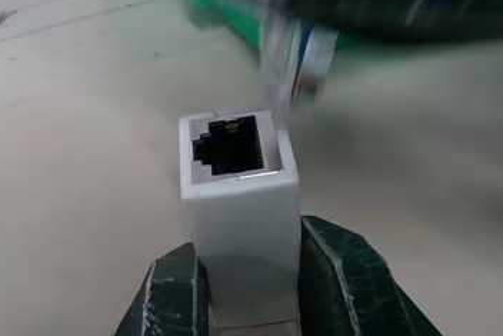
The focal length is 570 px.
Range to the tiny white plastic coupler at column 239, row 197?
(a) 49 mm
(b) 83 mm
b
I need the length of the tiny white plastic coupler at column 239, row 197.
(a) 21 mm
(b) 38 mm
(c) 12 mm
b
